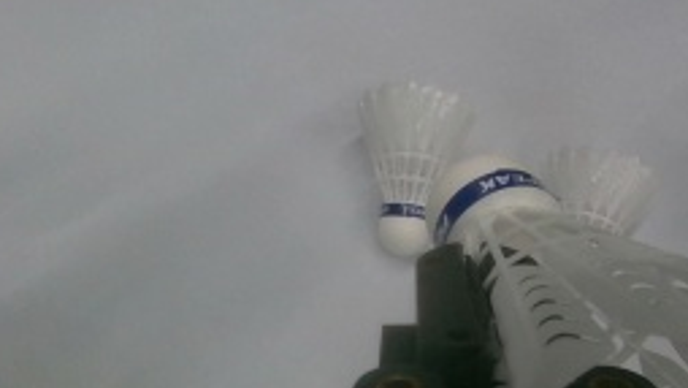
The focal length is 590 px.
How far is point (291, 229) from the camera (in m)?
0.30
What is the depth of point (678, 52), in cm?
43.7
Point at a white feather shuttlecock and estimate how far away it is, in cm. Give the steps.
Location: (599, 183)
Edge pixels: (545, 175), (648, 201)
Apparent span = sqrt((648 - 545)^2 + (201 - 175)^2) = 106 px
Real span: about 5.4 cm
Distance from the camera = focal length * real span / apparent span = 590 * 5.4 / 106 = 30.1 cm
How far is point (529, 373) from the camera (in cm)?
8.2
